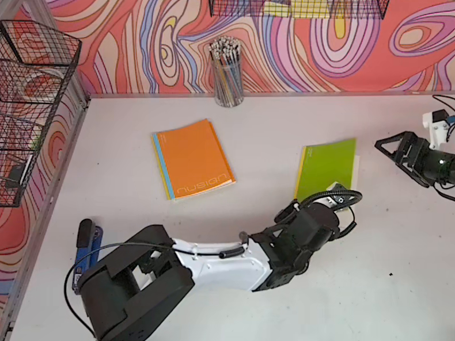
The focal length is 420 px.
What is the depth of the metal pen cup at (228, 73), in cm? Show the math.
Physical size: about 20.2 cm
Edges: (224, 37), (232, 109)
Size in pixels = sqrt((232 - 224)^2 + (109 - 37)^2) = 72 px
Distance from the camera = focal length * physical size / size in pixels = 420 * 20.2 / 72 = 117.8 cm
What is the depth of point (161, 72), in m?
1.20
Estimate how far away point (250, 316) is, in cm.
84.0
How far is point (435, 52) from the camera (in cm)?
115.7
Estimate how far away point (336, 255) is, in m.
0.92
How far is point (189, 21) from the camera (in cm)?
107.5
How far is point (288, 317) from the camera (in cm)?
84.4
